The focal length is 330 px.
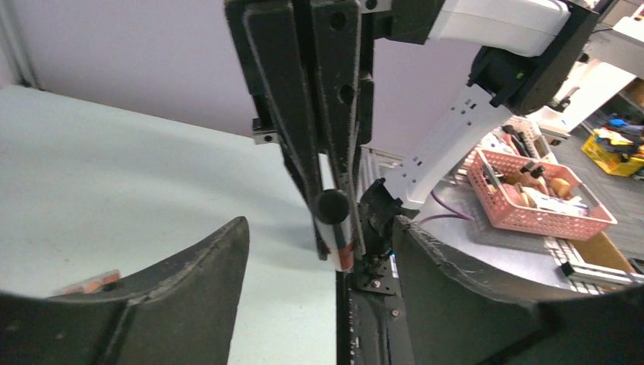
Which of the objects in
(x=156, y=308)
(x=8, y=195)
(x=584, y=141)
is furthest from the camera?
(x=584, y=141)

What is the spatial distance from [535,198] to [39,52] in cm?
116.9

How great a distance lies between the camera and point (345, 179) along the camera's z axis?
162 mm

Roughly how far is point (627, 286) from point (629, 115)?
341.2 centimetres

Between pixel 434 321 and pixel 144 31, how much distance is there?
769 millimetres

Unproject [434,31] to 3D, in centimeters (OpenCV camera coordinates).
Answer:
(10.1, -13.8, 29.5)

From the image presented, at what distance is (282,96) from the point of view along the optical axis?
153 mm

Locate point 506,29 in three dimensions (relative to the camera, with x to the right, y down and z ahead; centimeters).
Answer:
(18.1, -15.3, 32.1)

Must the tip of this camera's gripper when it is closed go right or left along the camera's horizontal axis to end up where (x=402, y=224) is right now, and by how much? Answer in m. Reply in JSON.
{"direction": "right", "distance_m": 0.033}

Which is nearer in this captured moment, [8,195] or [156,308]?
[156,308]

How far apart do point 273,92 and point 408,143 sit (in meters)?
0.73

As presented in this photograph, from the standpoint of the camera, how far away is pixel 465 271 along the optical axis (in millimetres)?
82

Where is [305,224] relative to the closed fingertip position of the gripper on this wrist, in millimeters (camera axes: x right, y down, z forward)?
(-32, 60, 467)

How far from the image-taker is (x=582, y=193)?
0.84 m

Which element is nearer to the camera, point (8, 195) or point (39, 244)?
point (39, 244)

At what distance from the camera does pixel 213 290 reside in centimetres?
9.9

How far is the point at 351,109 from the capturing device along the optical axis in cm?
15.8

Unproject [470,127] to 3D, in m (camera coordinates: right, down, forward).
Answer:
(0.193, -0.074, 0.428)

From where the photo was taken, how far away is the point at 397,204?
0.50m

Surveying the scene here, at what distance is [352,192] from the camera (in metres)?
0.17

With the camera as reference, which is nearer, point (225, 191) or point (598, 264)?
point (225, 191)

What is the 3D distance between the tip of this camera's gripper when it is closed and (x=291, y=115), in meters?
0.05

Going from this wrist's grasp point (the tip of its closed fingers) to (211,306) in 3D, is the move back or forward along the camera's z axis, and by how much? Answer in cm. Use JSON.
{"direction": "back", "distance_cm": 5.2}

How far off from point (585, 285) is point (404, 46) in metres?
0.64

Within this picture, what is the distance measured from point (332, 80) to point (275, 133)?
0.07m

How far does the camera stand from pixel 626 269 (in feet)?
2.44

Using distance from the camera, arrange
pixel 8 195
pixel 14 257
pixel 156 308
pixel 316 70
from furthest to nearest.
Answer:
pixel 8 195
pixel 14 257
pixel 316 70
pixel 156 308
